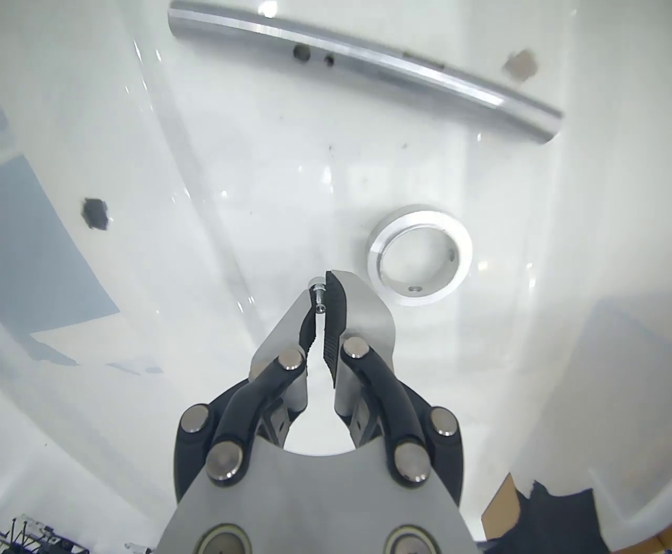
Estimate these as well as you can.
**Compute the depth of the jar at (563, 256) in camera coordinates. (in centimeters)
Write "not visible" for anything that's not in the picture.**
not visible

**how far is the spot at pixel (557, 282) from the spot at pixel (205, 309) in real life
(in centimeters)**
about 21.8 cm

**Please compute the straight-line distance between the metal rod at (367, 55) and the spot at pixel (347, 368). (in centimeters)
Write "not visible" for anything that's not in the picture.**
about 11.7 cm

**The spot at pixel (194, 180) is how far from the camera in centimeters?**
about 12.6 cm

